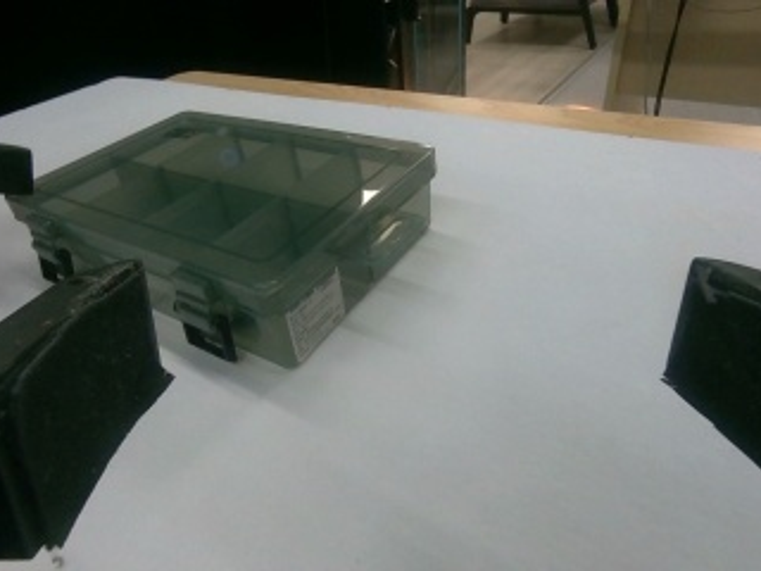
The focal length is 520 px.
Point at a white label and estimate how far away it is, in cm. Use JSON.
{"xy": [315, 315], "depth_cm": 21.9}
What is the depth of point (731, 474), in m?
0.162
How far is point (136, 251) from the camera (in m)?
0.224
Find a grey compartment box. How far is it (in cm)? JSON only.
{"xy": [265, 212], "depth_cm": 23.9}
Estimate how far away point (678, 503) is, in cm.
15.7
